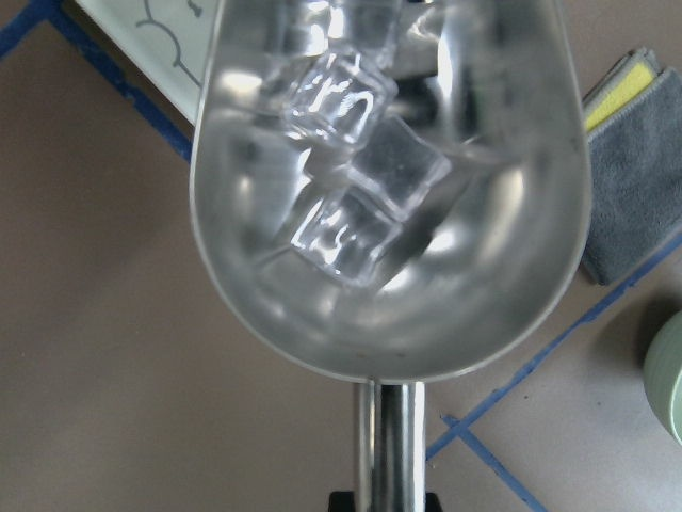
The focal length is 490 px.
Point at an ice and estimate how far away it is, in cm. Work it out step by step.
Location: (344, 235)
Opposite edges: (323, 270), (370, 199)
Size in pixels = sqrt((370 - 323)**2 + (270 - 199)**2) = 85 px
True size ~ 2.3 cm
Depth = focal length * true size / size in pixels = 490 * 2.3 / 85 = 13.3 cm
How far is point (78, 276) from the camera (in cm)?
29.7
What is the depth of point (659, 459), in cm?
45.8
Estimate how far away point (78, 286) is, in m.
0.298
